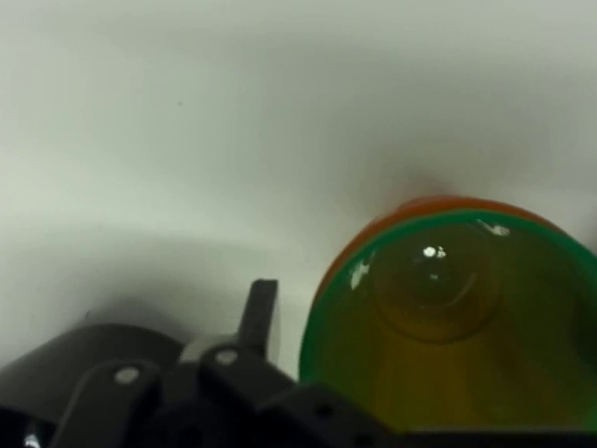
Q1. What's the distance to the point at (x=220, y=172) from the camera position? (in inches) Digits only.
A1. 8.8

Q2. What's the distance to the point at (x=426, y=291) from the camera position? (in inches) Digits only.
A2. 7.8

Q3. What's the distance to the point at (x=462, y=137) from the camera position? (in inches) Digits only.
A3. 8.1

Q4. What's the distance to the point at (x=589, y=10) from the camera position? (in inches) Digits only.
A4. 7.5

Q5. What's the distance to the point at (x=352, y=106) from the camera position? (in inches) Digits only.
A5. 8.2

